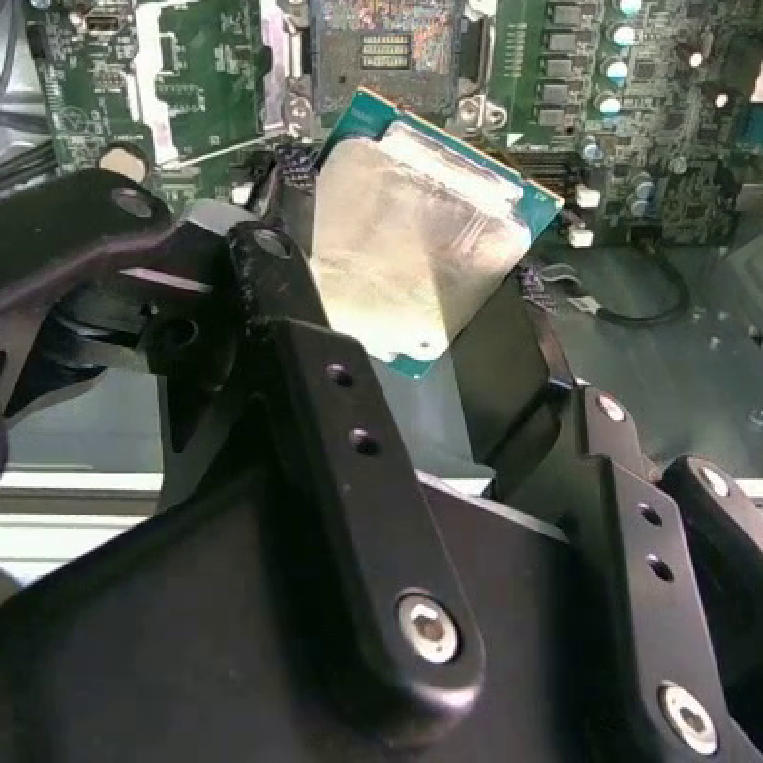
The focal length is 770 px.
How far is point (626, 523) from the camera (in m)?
0.086
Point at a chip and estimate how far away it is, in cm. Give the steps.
Pixel: (411, 250)
Endpoints: (316, 186), (491, 291)
Apparent span = √((491 - 316)² + (291 - 186)²) = 204 px
Actual span ≈ 3.9 cm
Depth = focal length × actual span / apparent span = 770 × 3.9 / 204 = 14.7 cm
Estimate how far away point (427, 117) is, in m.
0.321
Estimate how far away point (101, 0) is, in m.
0.296
